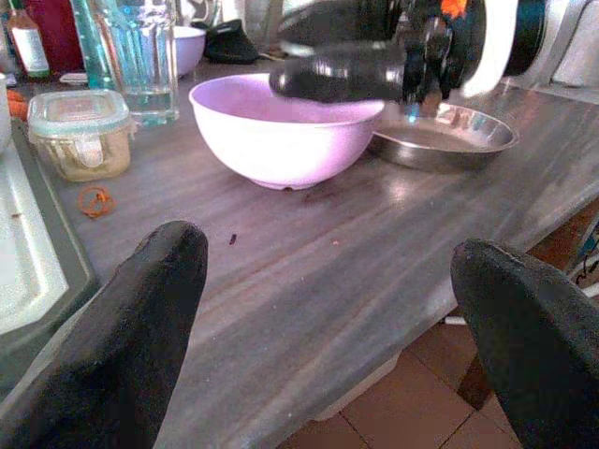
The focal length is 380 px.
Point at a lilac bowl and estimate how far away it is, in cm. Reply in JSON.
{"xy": [282, 142], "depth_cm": 23.4}
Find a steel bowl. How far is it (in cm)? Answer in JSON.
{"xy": [459, 139], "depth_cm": 40.1}
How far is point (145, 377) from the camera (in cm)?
6.4
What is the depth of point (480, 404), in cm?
94.1
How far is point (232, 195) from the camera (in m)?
0.289
